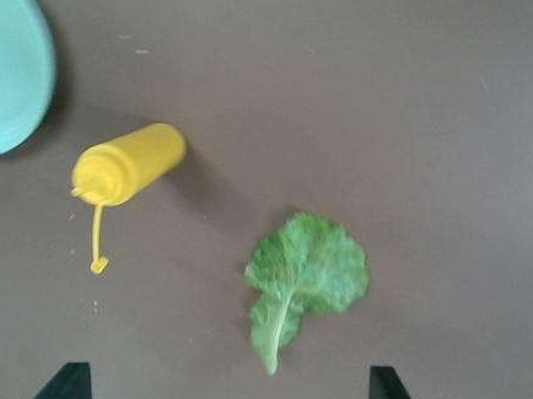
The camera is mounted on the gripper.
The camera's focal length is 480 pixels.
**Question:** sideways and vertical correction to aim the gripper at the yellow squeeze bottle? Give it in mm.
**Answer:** left: 100, then up: 62

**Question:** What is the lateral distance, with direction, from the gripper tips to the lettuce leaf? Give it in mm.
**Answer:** right: 56

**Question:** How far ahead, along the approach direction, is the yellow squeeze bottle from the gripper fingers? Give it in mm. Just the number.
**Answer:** 198

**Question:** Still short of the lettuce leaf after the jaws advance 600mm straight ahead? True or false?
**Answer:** false

